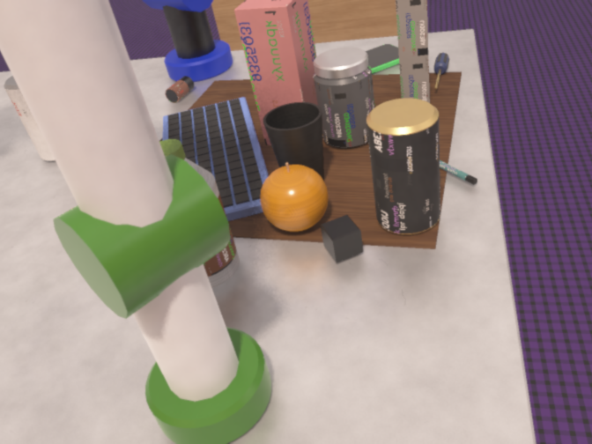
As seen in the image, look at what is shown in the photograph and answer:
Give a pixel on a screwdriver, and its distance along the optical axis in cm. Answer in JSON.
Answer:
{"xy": [440, 65], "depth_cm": 82.4}

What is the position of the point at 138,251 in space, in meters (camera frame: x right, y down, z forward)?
(-0.086, 0.016, 0.305)

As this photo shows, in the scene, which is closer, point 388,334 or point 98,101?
point 98,101

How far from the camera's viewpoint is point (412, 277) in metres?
0.512

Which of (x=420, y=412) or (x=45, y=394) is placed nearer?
(x=420, y=412)

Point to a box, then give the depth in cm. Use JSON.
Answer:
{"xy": [277, 52], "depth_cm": 66.2}

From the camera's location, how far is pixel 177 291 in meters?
0.342

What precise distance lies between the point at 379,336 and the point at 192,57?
0.697 metres

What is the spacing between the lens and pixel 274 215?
56.1cm

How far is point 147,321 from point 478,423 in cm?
23.9

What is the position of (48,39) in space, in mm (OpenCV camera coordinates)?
(-108, -80, 244)

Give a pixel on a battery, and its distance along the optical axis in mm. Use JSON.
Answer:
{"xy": [180, 89], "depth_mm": 922}

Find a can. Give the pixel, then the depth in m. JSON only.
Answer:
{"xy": [405, 165], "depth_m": 0.502}

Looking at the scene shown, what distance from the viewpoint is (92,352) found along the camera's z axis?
1.662 ft

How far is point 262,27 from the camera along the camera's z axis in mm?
649

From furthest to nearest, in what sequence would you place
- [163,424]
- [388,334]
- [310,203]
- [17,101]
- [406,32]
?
[17,101]
[406,32]
[310,203]
[388,334]
[163,424]

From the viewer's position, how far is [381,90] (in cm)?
83.1

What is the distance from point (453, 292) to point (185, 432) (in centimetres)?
25.2

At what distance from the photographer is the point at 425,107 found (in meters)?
0.507

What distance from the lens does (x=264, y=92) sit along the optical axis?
70.3 centimetres

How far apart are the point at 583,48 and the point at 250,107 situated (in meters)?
2.121
